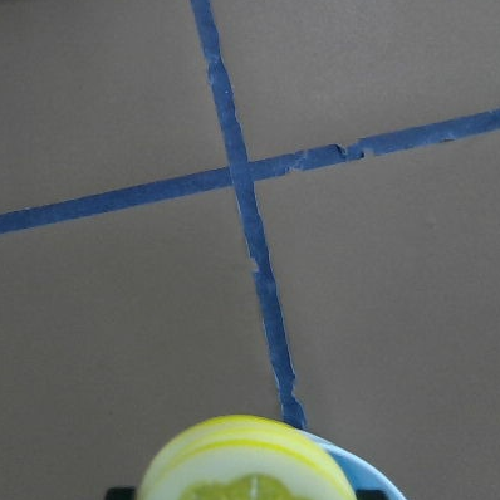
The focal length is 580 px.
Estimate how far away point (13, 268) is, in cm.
28.2
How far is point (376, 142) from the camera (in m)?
0.28
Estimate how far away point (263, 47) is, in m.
0.29
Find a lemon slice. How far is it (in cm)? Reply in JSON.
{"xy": [238, 460], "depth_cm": 13.9}
